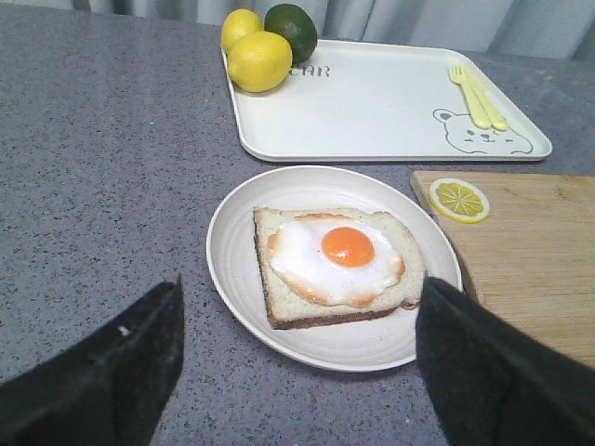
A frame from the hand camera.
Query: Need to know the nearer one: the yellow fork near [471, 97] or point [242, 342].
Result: Point [242, 342]
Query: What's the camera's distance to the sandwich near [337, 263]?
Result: 33.7 cm
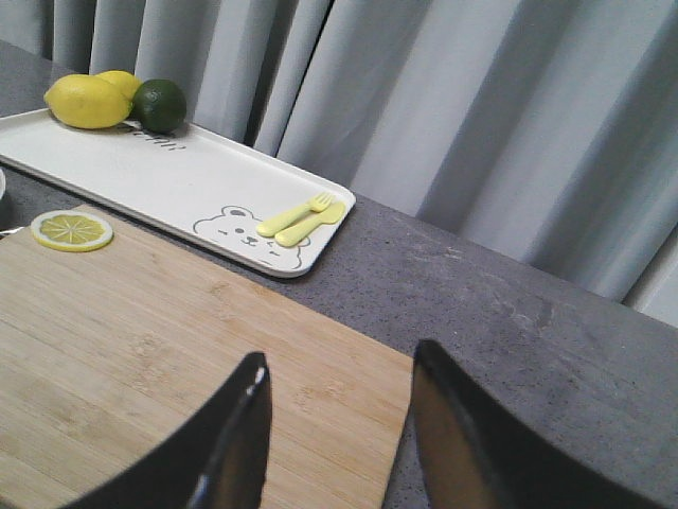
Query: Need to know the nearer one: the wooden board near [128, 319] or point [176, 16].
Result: The wooden board near [128, 319]
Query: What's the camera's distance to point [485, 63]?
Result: 64.5 cm
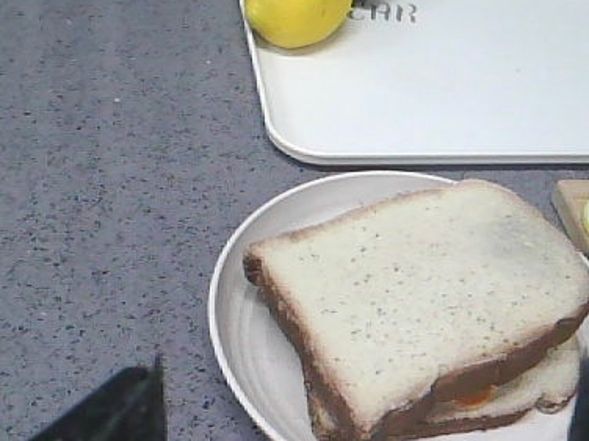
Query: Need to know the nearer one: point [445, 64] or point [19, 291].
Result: Point [19, 291]
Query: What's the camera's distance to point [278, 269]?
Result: 33.1 cm
